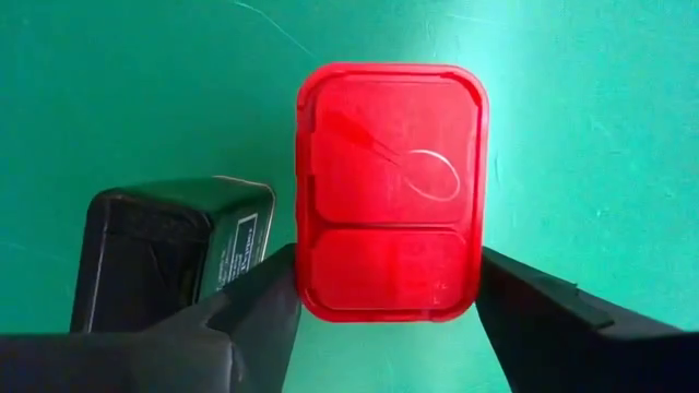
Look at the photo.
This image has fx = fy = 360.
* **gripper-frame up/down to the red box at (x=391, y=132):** 41 millimeters up.
